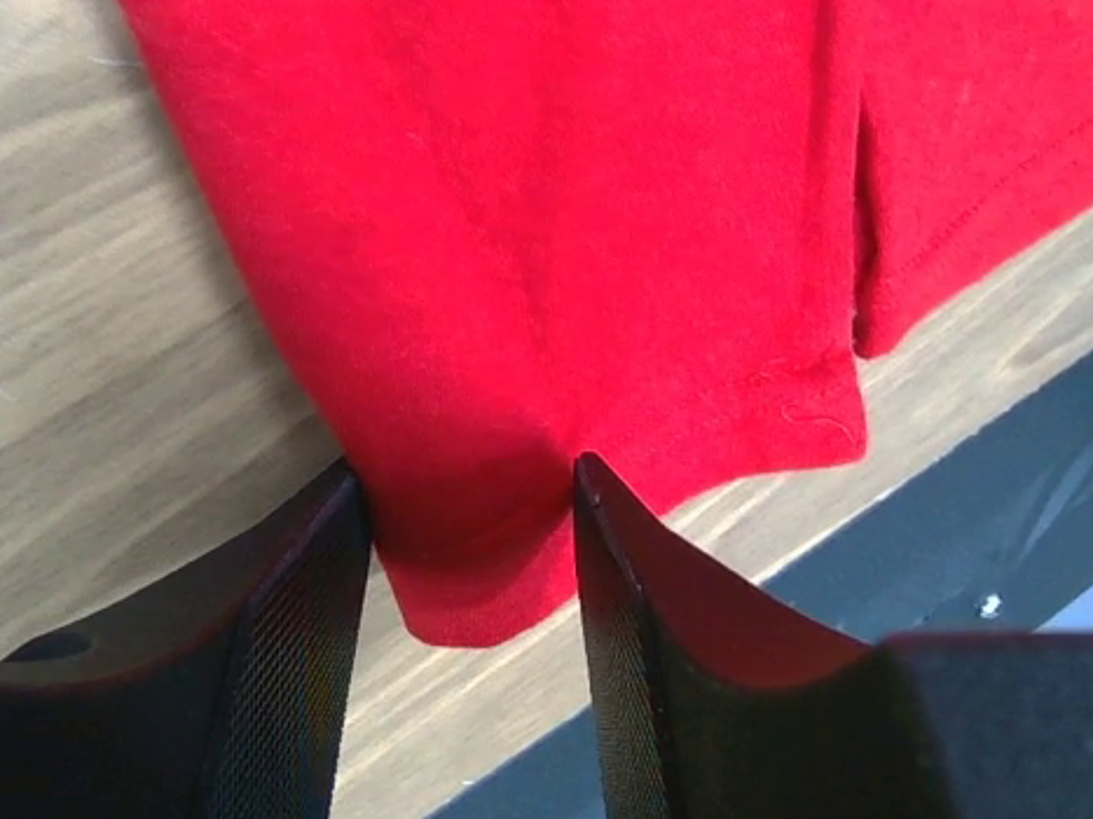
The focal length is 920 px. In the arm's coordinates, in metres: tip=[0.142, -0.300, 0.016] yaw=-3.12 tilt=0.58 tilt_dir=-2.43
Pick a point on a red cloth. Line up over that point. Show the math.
Red cloth: pixel (525, 66)
Spot straight below the gripper: (467, 459)
Offset right in the picture ≈ 0.013 m
Offset up in the picture ≈ 0.060 m
Picture right, in the arm's axes = (cos(yaw), sin(yaw)) = (cos(-3.12), sin(-3.12)) = (-1.000, -0.022)
Picture up, in the arm's axes = (-sin(yaw), cos(yaw)) = (0.022, -1.000)
Move = offset right × picture right + offset up × picture up = 0.013 × (-1.000, -0.022) + 0.060 × (0.022, -1.000) = (-0.012, -0.060) m
Goal = tip + move = (0.142, -0.300) + (-0.012, -0.060) = (0.130, -0.360) m
Length of the move = √((-0.012)² + (-0.060)²) = 0.061 m
Lined up to begin with (within 0.02 m)? 0.061 ≥ 0.02, so no
